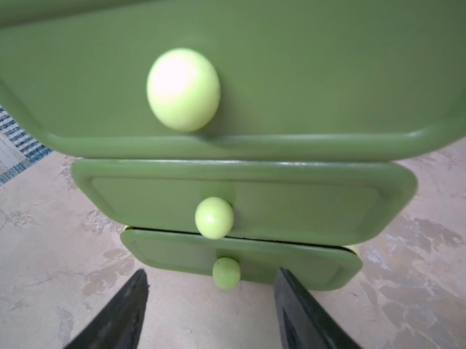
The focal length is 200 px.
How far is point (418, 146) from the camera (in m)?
0.073
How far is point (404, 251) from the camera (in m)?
0.199
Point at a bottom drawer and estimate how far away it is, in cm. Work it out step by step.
Pixel: (178, 254)
Edge pixels: (128, 250), (358, 271)
Size in pixels = √((358 - 128)² + (271 - 250)²) = 231 px
Physical size ≈ 19.6 cm
Depth = focal length × physical size / size in pixels = 200 × 19.6 / 231 = 17.0 cm
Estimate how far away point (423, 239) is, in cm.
20.4
